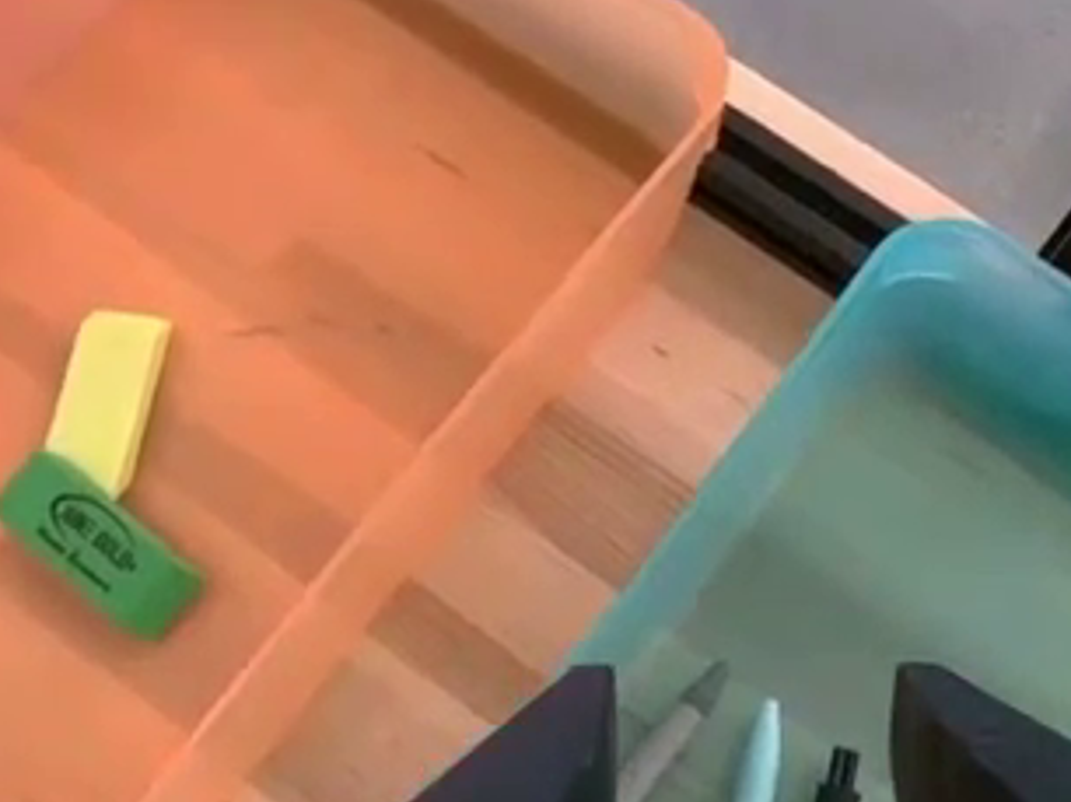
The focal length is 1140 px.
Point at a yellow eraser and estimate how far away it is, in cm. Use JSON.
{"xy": [99, 422], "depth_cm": 27.6}
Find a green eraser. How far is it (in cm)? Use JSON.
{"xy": [54, 509], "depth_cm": 26.3}
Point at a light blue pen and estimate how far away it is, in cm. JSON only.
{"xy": [761, 761], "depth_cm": 26.9}
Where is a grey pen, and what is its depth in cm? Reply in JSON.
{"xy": [666, 740], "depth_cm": 26.9}
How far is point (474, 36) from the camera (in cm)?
30.3
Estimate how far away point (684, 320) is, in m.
0.299
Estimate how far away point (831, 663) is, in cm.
27.8
